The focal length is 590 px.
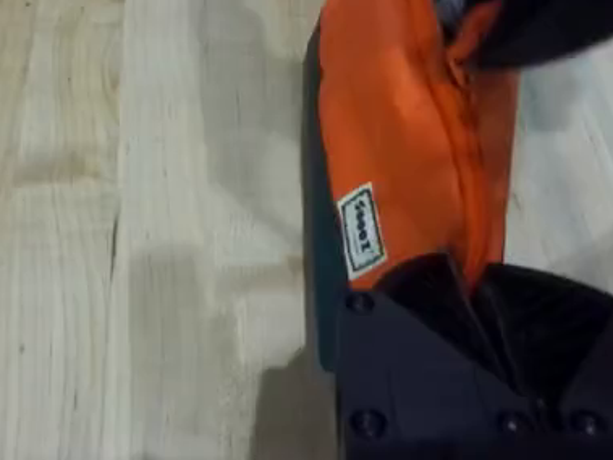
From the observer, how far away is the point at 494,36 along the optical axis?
20.6 cm

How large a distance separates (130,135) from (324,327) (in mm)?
139

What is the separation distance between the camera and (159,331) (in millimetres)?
261

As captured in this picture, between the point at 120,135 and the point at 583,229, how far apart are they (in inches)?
9.96

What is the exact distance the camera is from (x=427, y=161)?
0.709 feet

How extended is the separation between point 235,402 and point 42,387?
0.08 meters

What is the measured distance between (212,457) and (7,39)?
240mm

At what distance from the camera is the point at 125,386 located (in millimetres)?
249

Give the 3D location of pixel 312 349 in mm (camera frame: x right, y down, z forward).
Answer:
(3, 54, 268)

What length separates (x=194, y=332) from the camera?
26.3cm

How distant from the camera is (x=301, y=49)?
1.138ft

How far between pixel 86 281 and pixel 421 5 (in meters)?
0.18

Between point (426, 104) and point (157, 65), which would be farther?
point (157, 65)

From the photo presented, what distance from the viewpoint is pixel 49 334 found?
10.01 inches

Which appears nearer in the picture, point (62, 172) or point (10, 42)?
point (62, 172)

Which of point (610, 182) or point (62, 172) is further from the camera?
point (610, 182)

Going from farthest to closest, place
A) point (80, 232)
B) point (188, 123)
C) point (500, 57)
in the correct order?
point (188, 123), point (80, 232), point (500, 57)

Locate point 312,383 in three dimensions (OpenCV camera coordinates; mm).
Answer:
(3, 68, 262)

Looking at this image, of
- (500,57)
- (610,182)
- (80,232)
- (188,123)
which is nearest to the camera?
(500,57)

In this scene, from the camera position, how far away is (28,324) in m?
0.26

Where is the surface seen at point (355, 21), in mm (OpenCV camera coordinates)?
(21, -90, 253)

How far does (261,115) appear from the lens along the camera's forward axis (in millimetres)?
321

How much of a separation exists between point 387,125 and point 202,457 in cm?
15.3
